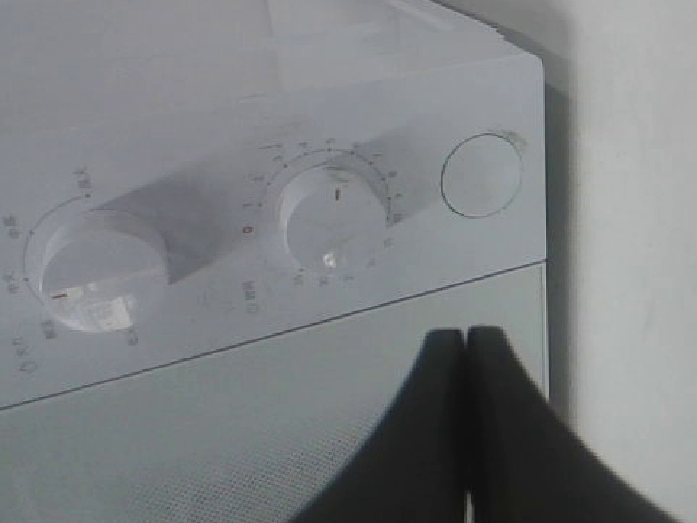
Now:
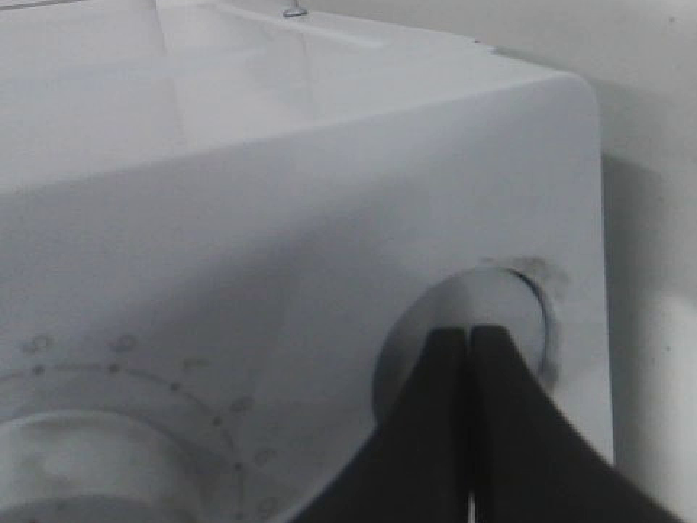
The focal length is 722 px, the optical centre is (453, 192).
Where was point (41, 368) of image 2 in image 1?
[330, 149]
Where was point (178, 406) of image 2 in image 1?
[371, 170]
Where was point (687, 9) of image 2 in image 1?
[586, 27]
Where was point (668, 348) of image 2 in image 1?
[576, 182]
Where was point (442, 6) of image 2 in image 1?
[485, 0]
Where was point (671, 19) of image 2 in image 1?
[581, 30]
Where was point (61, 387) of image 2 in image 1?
[336, 157]
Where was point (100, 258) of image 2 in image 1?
[352, 112]
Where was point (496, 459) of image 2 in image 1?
on the gripper
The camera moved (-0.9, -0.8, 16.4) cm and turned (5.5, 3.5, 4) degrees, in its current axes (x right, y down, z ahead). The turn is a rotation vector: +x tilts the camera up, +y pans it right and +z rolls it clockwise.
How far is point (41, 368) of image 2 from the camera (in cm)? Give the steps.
Same point in image 1: (330, 149)
Lens distortion: small
Without the rotation = (330, 149) rotated by (-5.5, -3.5, -4) degrees = (284, 229)
Parallax in x = 284 - 41 = 243 px
Pixels from centre = 284 - 453 = -169 px
Depth = (focal length × move right - pixels from centre × move ahead) / parallax = (722 × (-0.9) - (-169) × 16.4) / 243 = (-649.8 - (-2771.6)) / 243 = 2121.8 / 243 = 8.7 cm
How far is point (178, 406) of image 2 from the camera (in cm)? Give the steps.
Same point in image 1: (371, 170)
Lens distortion: small
Without the rotation = (371, 170) rotated by (-5.5, -3.5, -4) degrees = (327, 247)
Parallax in y = 247 - 406 = -159 px
Pixels from centre = 247 - 192 = 55 px
Depth = (focal length × move down - pixels from centre × move ahead) / parallax = (722 × (-0.8) - 55 × 16.4) / (-159) = (-577.6 - 902) / (-159) = -1479.6 / (-159) = 9.3 cm
